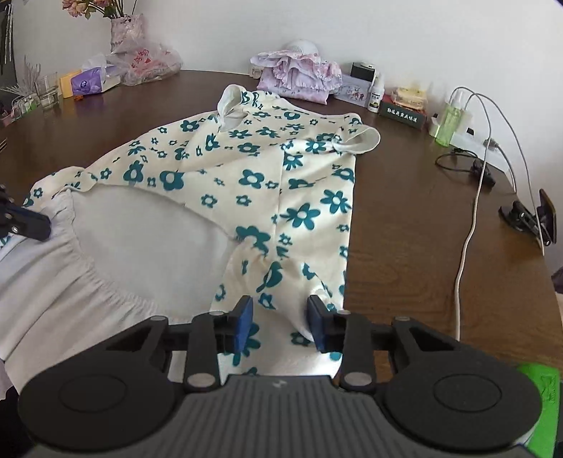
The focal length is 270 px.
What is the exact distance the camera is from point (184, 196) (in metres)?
0.24

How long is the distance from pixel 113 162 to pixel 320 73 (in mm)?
438

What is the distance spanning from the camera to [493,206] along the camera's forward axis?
1.082 feet

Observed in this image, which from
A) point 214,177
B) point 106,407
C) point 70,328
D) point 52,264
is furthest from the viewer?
point 214,177

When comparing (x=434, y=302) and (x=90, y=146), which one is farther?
(x=90, y=146)

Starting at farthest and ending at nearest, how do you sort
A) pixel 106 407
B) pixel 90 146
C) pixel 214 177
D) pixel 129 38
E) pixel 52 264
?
pixel 129 38, pixel 90 146, pixel 214 177, pixel 52 264, pixel 106 407

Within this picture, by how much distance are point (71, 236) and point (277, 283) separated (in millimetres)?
199

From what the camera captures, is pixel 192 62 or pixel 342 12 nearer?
pixel 342 12

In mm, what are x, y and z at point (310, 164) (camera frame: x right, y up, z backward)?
(33, 74, -300)

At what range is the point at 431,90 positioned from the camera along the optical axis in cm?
53.2

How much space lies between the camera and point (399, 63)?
0.53 meters

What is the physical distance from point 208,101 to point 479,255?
1.754 feet

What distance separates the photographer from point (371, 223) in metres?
0.26

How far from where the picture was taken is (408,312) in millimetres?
188

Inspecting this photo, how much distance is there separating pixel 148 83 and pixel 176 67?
0.388 feet

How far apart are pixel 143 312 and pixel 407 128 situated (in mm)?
581

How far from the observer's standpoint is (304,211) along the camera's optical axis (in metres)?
0.23

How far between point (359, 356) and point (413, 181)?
0.34 meters

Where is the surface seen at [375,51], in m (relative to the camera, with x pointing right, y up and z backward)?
(0.233, 0.446, -0.539)

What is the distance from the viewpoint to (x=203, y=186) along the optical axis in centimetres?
24.4

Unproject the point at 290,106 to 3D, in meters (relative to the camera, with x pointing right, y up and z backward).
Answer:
(0.016, 0.220, -0.450)

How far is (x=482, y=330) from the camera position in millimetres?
175

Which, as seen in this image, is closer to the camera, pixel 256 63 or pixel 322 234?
pixel 322 234
